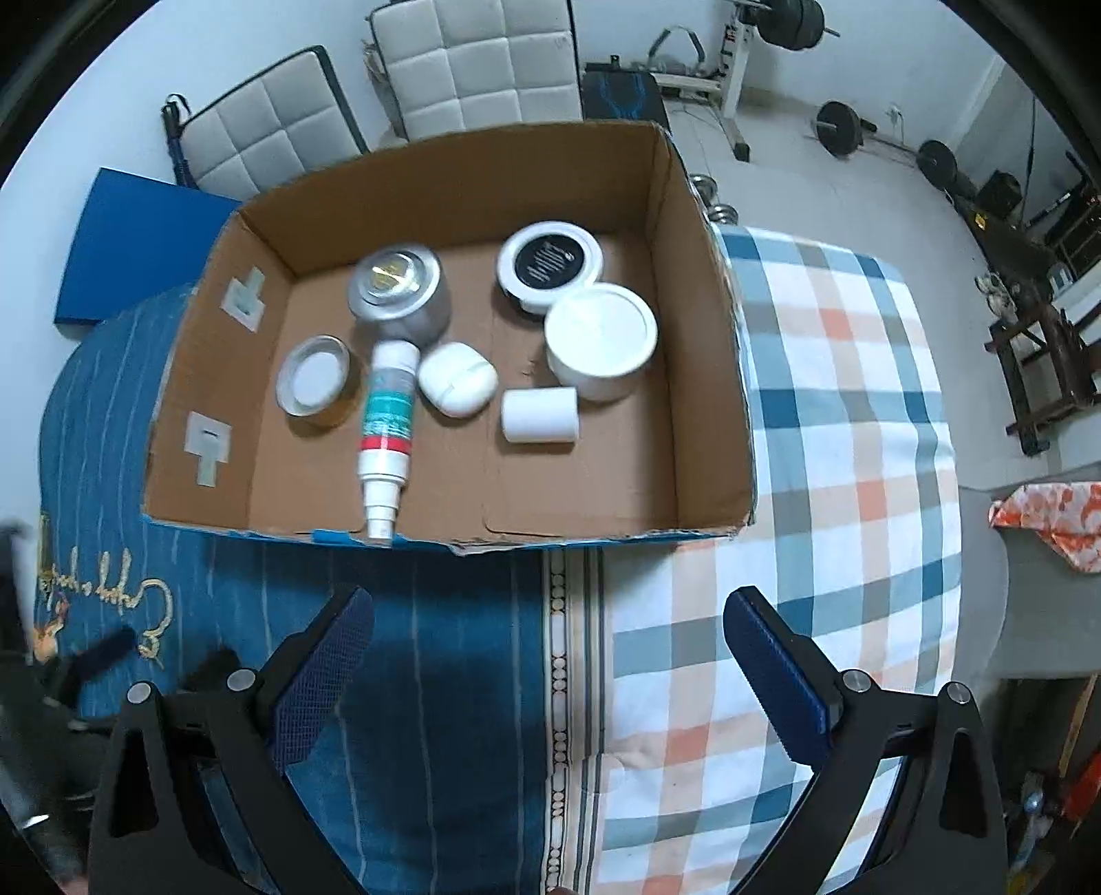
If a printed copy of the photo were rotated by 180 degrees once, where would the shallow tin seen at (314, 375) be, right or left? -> right
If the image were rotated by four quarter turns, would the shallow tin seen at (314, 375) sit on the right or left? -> left
